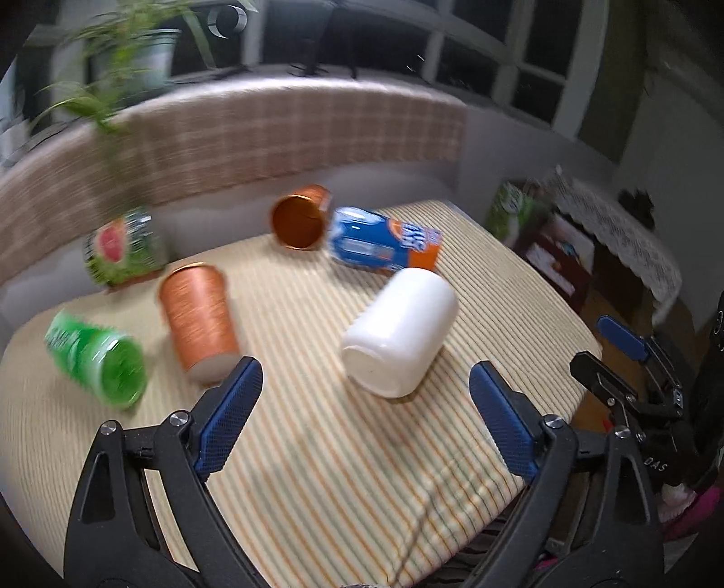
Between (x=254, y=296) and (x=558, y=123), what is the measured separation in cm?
199.9

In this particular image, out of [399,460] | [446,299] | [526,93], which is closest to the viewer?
[399,460]

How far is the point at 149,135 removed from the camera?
8.15 inches

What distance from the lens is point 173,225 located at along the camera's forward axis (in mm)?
299

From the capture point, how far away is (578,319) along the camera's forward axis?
32.5cm

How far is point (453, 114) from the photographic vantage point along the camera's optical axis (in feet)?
1.387

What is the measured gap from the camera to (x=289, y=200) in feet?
1.012

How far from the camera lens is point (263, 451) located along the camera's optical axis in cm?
17.3

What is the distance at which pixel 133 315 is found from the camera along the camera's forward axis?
0.227 m

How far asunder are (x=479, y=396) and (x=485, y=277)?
0.294 metres

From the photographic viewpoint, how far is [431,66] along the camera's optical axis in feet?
3.443

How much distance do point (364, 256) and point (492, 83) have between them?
1.855 meters

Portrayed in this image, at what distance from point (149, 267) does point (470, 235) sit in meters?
0.461

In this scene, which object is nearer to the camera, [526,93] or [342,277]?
[342,277]

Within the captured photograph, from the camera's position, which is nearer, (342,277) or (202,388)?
(202,388)

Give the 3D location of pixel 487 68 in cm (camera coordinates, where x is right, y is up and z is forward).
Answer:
(77.1, 135.4, 120.2)

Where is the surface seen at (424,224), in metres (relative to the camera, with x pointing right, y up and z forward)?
(0.098, 0.099, 0.427)

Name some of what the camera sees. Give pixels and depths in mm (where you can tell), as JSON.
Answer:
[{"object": "blue-and-orange printed cup", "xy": [382, 240], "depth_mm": 293}, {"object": "green cup", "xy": [97, 362]}, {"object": "white cup", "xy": [399, 331], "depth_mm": 189}, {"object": "striped table", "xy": [316, 452], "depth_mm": 181}, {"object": "copper-orange cup", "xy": [200, 316], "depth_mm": 184}, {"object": "watermelon-print cup", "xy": [122, 248]}]
